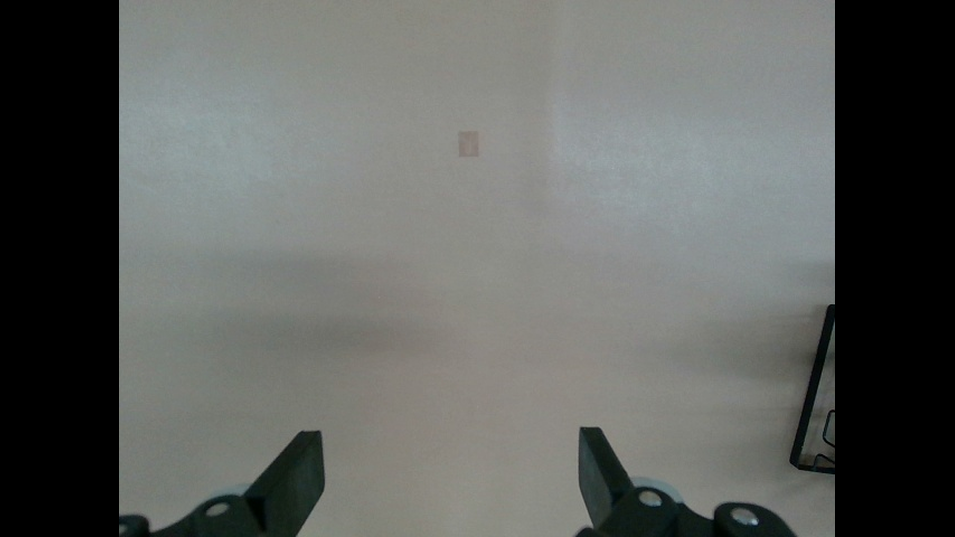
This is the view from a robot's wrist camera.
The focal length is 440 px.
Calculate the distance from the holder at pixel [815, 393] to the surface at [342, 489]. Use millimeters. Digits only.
647
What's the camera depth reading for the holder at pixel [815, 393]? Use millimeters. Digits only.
566
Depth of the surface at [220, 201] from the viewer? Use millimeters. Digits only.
529
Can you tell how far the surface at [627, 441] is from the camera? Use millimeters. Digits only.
579
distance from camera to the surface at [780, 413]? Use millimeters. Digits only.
573
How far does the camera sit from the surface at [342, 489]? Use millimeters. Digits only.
591
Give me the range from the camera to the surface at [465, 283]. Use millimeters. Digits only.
545
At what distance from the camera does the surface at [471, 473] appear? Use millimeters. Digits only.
587
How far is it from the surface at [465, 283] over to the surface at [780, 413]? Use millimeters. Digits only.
455
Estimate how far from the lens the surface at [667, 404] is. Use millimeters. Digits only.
571
